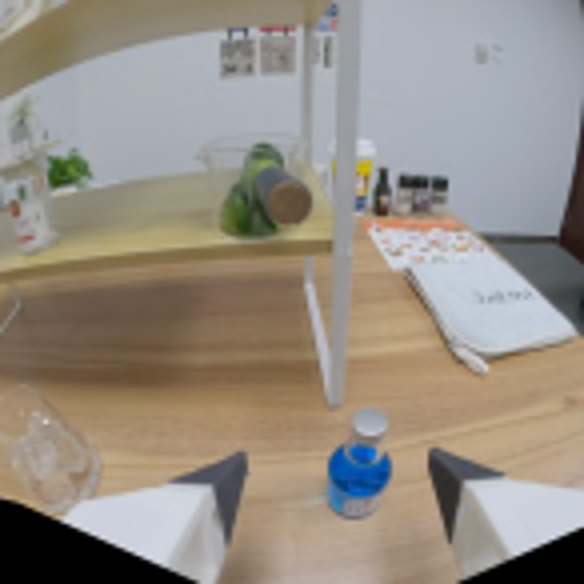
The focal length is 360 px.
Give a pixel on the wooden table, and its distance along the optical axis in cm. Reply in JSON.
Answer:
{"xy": [182, 350], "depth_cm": 36.1}

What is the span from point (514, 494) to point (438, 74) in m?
2.26

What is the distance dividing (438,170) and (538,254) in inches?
42.65

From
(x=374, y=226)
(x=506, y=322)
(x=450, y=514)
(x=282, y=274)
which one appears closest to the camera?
(x=450, y=514)

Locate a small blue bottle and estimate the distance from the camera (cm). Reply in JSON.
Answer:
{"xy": [358, 470], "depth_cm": 18.2}

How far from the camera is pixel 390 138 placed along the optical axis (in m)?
1.91

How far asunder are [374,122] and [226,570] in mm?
2118

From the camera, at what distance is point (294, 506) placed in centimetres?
21.7

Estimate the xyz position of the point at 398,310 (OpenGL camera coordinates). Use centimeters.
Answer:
(12.8, -2.2, -41.0)

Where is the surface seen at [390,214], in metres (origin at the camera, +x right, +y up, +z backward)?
(0.195, 0.158, -0.673)

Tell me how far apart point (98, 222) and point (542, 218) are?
299.9 centimetres

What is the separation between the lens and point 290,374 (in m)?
0.33

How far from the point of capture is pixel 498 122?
1.84m

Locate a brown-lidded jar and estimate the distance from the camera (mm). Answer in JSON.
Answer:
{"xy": [266, 198], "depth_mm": 142}

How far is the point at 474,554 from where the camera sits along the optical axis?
0.224 ft

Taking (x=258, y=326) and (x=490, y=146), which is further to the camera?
(x=490, y=146)

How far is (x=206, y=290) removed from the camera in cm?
46.2

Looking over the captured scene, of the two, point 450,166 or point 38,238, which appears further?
point 450,166

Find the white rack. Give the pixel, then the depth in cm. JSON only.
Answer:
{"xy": [338, 162], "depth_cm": 17.6}

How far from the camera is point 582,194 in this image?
1973 millimetres

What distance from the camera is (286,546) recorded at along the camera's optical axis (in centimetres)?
19.0
